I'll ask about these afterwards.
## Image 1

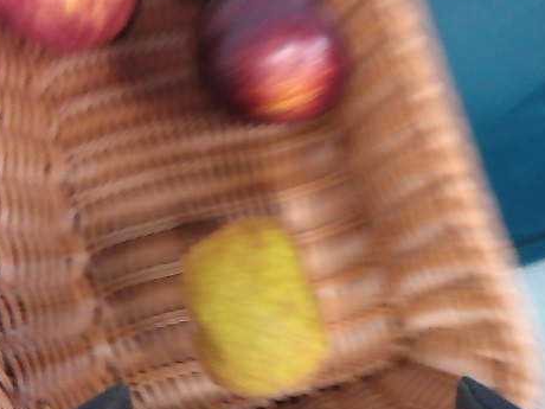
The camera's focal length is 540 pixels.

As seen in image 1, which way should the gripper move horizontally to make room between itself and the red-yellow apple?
right
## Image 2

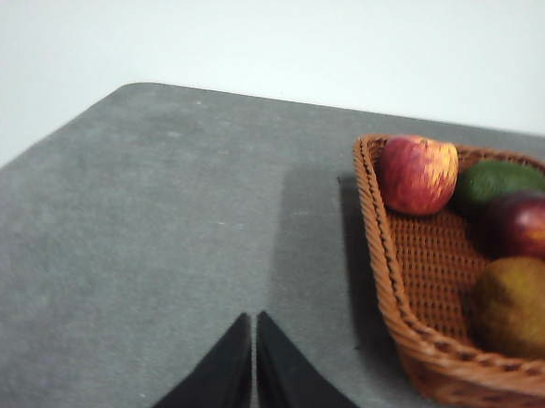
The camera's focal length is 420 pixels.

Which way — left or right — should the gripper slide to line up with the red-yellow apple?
right
